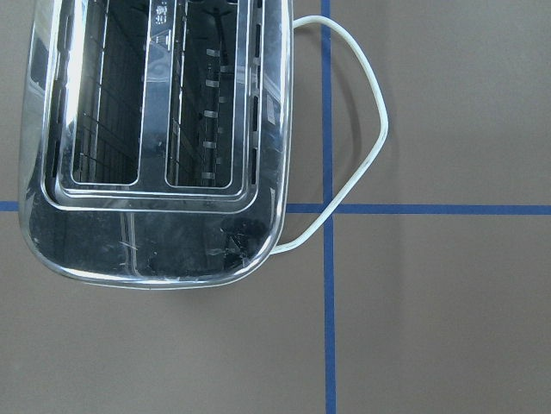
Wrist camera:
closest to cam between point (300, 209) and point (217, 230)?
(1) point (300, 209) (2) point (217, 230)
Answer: 2
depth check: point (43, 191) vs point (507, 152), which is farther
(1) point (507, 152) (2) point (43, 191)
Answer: 1
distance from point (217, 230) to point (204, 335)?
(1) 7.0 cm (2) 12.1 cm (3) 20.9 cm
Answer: 3
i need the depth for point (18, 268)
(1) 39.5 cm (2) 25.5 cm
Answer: 1
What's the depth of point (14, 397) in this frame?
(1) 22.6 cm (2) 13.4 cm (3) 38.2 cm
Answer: 3
